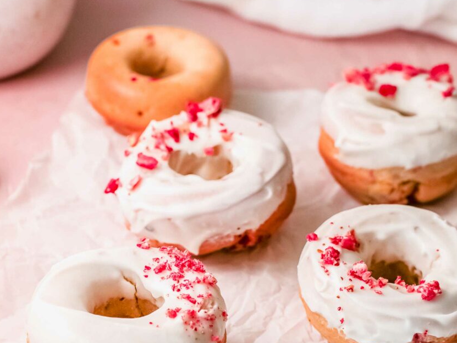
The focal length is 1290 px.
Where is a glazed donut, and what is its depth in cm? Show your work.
Location: (126, 327)
Opposite edges: (27, 335), (225, 319)
Apparent size = sqrt((225 - 27)^2 + (335 - 319)^2) = 199 px
Real size: about 7.9 cm
Distance = focal length * real size / apparent size = 1290 * 7.9 / 199 = 51.2 cm
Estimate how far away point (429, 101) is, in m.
0.635
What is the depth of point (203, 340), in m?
0.512
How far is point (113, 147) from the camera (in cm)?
67.8
